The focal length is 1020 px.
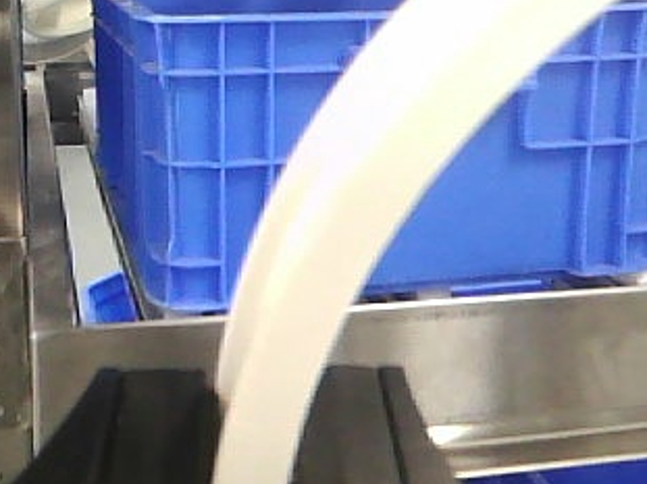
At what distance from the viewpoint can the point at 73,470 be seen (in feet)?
0.303

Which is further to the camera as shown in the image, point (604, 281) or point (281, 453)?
point (604, 281)

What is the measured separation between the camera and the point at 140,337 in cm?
60.7

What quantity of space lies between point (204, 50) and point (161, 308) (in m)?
0.192

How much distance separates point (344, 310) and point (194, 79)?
0.465 m

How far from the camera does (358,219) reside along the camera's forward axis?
86mm

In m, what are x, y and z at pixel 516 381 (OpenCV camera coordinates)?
(0.103, 0.074, 0.575)

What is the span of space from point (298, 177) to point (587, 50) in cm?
55.7

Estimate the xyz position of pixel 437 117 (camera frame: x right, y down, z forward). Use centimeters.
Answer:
(0.9, -1.0, 8.2)

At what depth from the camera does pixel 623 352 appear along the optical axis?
0.591 meters

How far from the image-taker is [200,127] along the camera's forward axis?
0.547 meters

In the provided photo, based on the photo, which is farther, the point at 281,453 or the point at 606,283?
the point at 606,283

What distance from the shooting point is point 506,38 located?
0.081m

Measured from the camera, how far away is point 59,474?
92 millimetres

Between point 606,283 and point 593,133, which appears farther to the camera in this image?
point 606,283

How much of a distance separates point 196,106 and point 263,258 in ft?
1.512

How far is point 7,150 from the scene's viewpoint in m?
0.546

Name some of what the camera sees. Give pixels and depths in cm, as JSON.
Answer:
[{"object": "pipe", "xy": [460, 34], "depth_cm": 8.1}]
